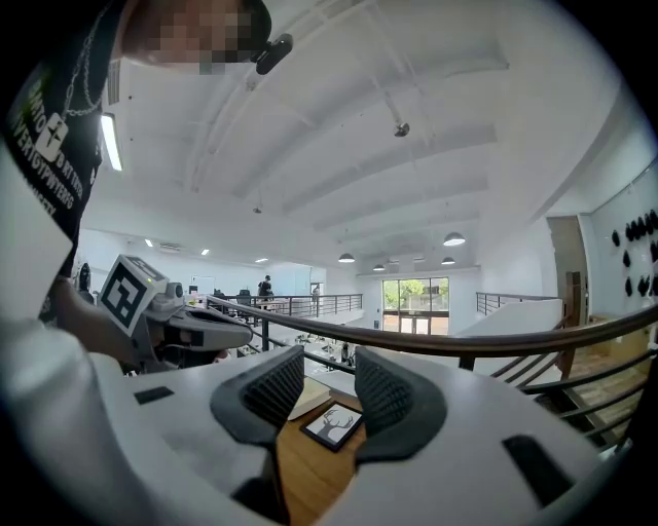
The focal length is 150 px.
**How far does the surface at [367, 336] lie from the point of view of this shot? No need to be exact.**
0.7 meters

**The surface at [327, 156] is how far from the camera? No need to be exact.**
2.6 meters

**what depth is the surface at [405, 217] at
No need to be exact.**
4.7 meters

**Give me the depth of the surface at [433, 147]. No need to be exact.**
2.1 meters

**What's the z-distance of the surface at [293, 215] from the camera? No need to be exact.**
4.8 meters

**The surface at [214, 245] — depth? No need to be exact.**
4.5 meters

